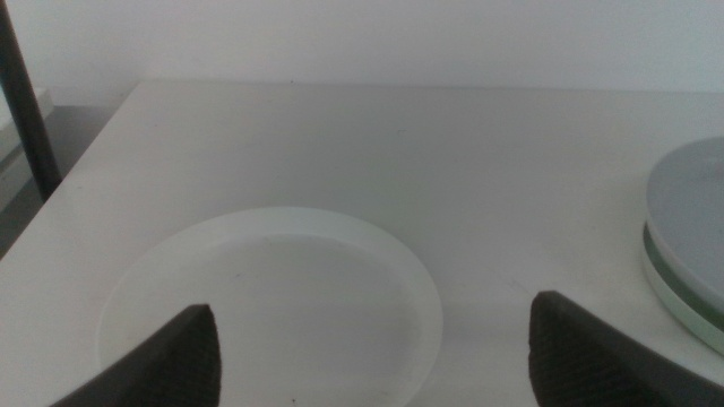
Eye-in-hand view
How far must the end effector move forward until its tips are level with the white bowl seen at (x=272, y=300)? 186 millimeters
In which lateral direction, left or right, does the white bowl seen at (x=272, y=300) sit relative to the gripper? left
